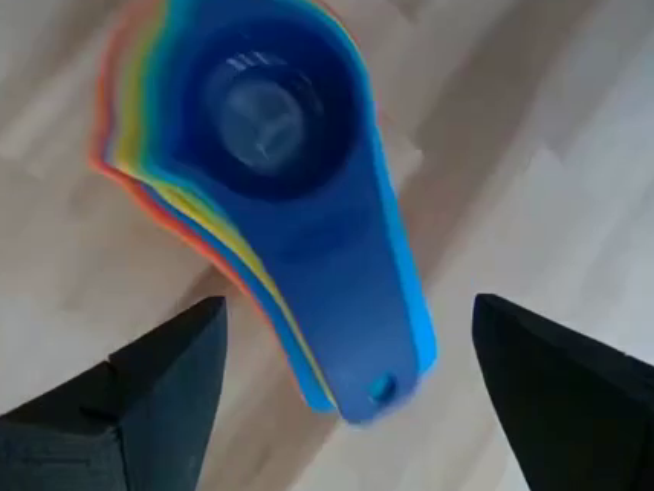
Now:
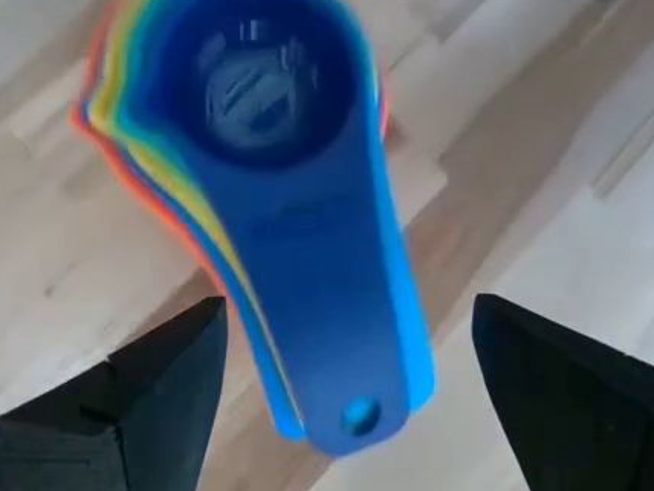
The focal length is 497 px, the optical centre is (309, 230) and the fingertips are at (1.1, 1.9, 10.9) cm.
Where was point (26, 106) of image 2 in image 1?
[13, 125]
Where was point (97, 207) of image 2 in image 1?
[102, 220]
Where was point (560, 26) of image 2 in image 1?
out of view
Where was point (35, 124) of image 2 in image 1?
[27, 141]
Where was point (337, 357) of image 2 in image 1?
[359, 345]
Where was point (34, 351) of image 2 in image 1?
[58, 362]
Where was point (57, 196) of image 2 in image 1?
[61, 213]
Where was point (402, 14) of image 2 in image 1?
out of view
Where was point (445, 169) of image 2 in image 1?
[420, 146]
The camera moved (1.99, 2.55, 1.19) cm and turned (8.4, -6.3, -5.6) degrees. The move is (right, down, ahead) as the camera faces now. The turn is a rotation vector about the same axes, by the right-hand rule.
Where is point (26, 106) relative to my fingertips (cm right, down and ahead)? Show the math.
In image 1: (13, 125)
Lens distortion: small
Corrected for the turn = (13, 125) rotated by (-8.4, 6.3, 5.6) degrees = (95, 179)
Parallax in y = 179 - 106 = 73 px
Pixels from centre = 179 - 230 = -51 px
Depth = (focal length * move down - pixels from centre * move ahead) / parallax = (497 * 2.55 - (-51) * 1.19) / 73 = (1267.35 - (-60.69)) / 73 = 1328.04 / 73 = 18.2 cm
Right of the camera = (x - centre x) * depth / focal length = (26 - 309) * 18.2 / 497 = -10.4 cm
Down from the camera = (y - centre y) * depth / focal length = (106 - 230) * 18.2 / 497 = -4.5 cm
Offset = (right, down, depth) - fingertips = (-10.4, -4.5, 18.2) - (1.1, 1.9, 10.9) = (-11.5, -6.4, 7.3) cm
Is that point where the fingertips would close? no
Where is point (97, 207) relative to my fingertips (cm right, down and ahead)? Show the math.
In image 1: (102, 220)
Lens distortion: small
Corrected for the turn = (102, 220) rotated by (-8.4, 6.3, 5.6) degrees = (161, 275)
Parallax in y = 275 - 207 = 68 px
Pixels from centre = 275 - 230 = 45 px
Depth = (focal length * move down - pixels from centre * move ahead) / parallax = (497 * 2.55 - 45 * 1.19) / 68 = (1267.35 - 53.55) / 68 = 1213.8 / 68 = 17.8 cm
Right of the camera = (x - centre x) * depth / focal length = (97 - 309) * 17.8 / 497 = -7.6 cm
Down from the camera = (y - centre y) * depth / focal length = (207 - 230) * 17.8 / 497 = -0.8 cm
Offset = (right, down, depth) - fingertips = (-7.6, -0.8, 17.8) - (1.1, 1.9, 10.9) = (-8.7, -2.7, 6.9) cm
Is that point where the fingertips would close? no
